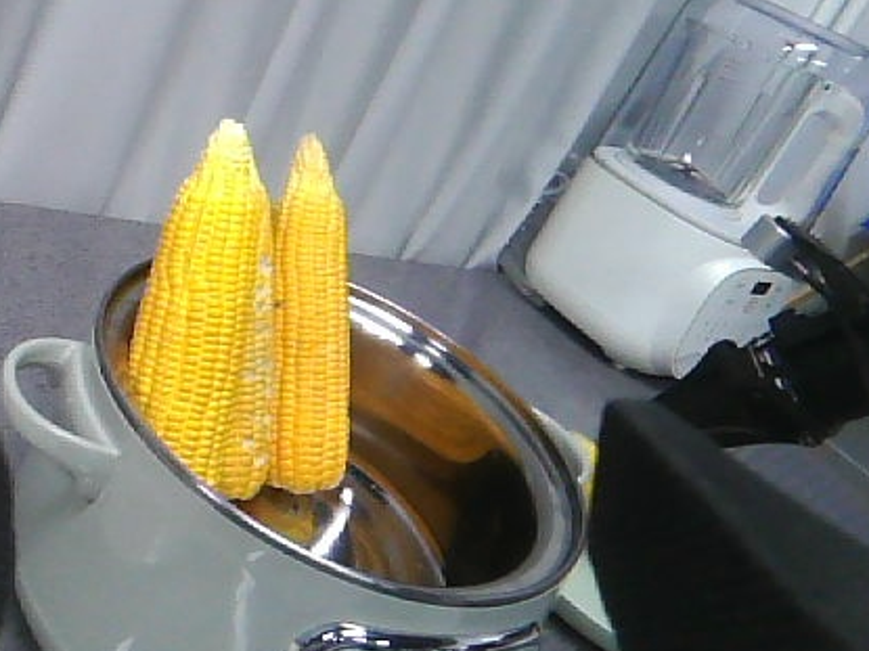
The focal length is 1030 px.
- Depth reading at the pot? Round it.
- 37 cm.
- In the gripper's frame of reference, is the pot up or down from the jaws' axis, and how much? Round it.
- Down by 20 cm.
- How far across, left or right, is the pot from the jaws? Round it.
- Right by 2 cm.
